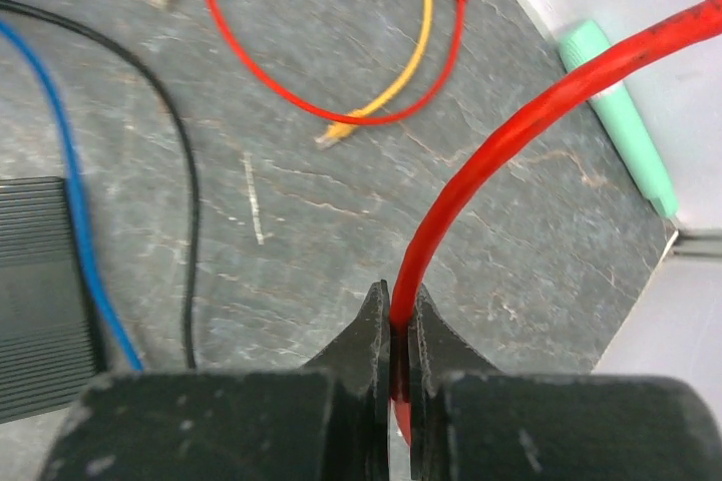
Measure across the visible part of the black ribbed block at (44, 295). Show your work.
Real span ≈ 13.9 cm
Opposite edges: (44, 177), (44, 411)
Span in the image = 411 - 177 = 234 px
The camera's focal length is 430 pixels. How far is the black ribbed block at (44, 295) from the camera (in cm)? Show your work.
Depth = focal length · real span / span in the image = 430 · 13.9 / 234 = 25.5 cm
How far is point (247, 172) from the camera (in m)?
0.324
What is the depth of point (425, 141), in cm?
38.1
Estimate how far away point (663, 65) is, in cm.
39.6
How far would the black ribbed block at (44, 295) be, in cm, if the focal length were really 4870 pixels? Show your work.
Depth = focal length · real span / span in the image = 4870 · 13.9 / 234 = 289.3 cm
